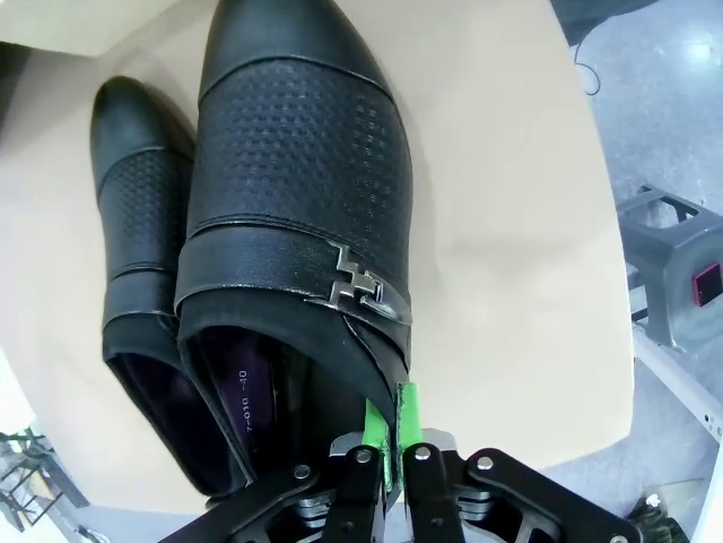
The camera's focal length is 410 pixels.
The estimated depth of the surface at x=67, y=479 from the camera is 170 cm.
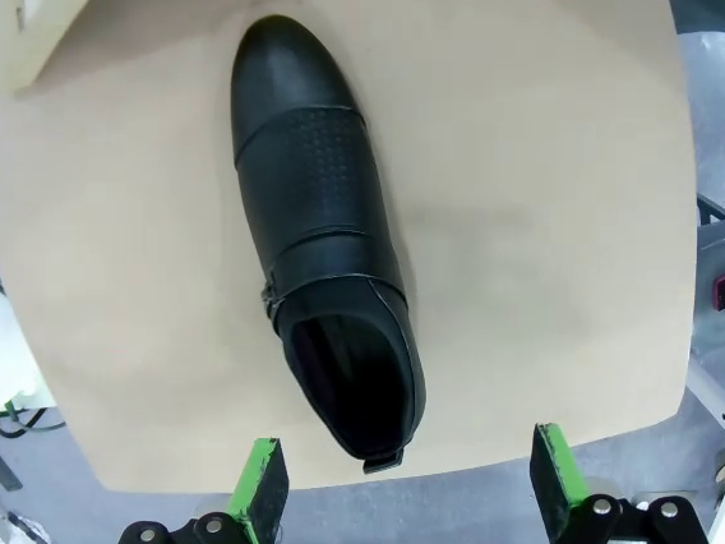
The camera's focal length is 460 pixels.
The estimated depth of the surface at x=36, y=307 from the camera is 35 cm.
